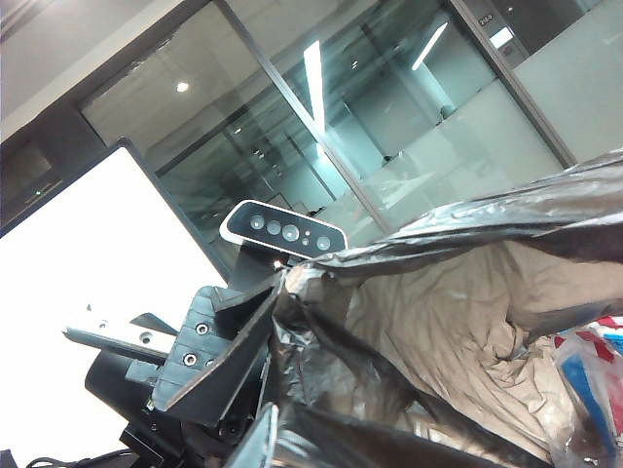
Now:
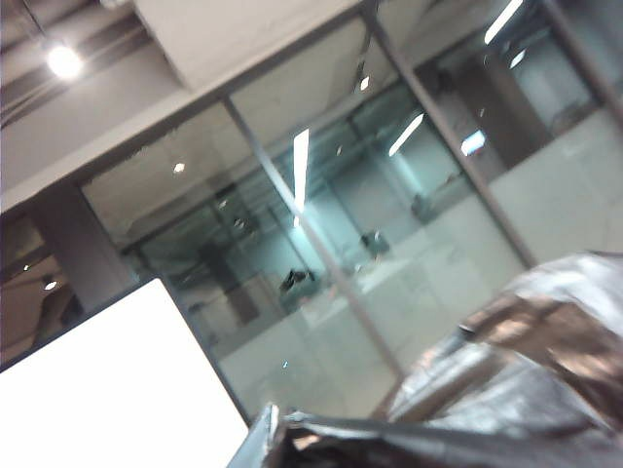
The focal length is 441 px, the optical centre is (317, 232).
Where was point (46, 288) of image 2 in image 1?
hidden
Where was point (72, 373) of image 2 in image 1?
[46, 250]
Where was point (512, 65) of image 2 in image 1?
out of view
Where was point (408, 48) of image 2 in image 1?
out of view
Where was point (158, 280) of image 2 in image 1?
[125, 149]
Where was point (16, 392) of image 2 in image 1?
out of view
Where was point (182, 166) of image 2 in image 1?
[185, 85]
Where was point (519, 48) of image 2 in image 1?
out of view
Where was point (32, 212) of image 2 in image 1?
[35, 137]
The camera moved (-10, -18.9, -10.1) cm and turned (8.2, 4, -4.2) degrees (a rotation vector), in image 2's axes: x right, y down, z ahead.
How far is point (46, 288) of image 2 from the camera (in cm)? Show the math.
Same point in image 1: hidden, so can't triangulate
Depth by eye ≈ 352.8 cm
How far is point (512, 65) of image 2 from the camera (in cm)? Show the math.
Same point in image 1: out of view, so can't triangulate
Depth by eye ≈ 318.8 cm
